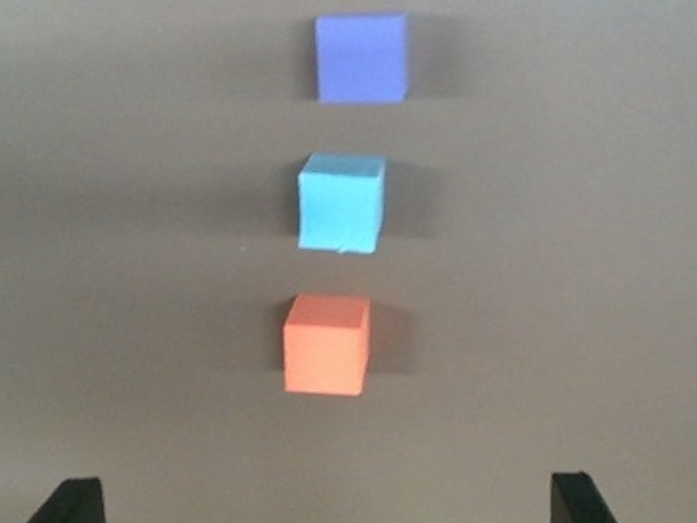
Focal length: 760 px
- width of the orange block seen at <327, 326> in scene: 7 cm
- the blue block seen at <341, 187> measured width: 6 cm
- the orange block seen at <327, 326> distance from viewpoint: 61 cm
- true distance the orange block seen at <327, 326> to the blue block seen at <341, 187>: 12 cm
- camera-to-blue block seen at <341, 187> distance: 56 cm
